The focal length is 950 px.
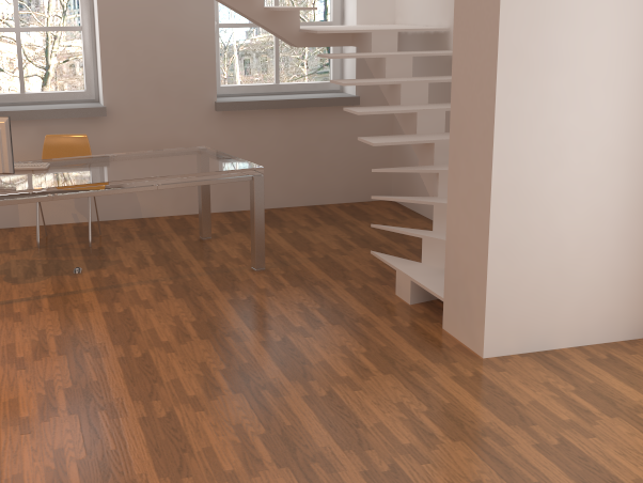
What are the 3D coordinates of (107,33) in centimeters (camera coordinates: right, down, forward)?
(-180, -174, 790)

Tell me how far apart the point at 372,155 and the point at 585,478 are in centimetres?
539

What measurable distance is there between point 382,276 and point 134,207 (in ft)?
8.98

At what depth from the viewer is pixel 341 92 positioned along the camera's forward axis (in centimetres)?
903

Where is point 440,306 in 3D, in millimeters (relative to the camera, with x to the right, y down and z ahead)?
(749, 408, 5999)

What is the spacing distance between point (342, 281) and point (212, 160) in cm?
131

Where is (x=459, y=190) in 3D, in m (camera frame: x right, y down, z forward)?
(0.76, -0.28, 5.25)

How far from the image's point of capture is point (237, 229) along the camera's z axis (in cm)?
796

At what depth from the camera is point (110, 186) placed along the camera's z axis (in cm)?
609

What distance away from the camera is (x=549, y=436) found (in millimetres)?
4237

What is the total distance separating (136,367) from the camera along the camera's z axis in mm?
5001

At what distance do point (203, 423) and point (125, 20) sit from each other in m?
4.62

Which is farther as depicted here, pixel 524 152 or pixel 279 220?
pixel 279 220

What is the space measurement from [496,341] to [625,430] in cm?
99

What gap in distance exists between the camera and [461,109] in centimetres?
515

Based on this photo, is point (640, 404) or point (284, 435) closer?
point (284, 435)

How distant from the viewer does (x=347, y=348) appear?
17.3ft

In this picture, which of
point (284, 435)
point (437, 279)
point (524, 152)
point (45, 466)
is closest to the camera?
point (45, 466)

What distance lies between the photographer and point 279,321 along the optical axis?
18.8ft

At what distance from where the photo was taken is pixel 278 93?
886 cm

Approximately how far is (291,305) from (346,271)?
833 mm

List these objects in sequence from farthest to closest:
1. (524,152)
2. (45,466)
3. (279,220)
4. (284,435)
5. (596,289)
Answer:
(279,220) > (596,289) > (524,152) > (284,435) > (45,466)

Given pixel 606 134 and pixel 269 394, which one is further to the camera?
pixel 606 134
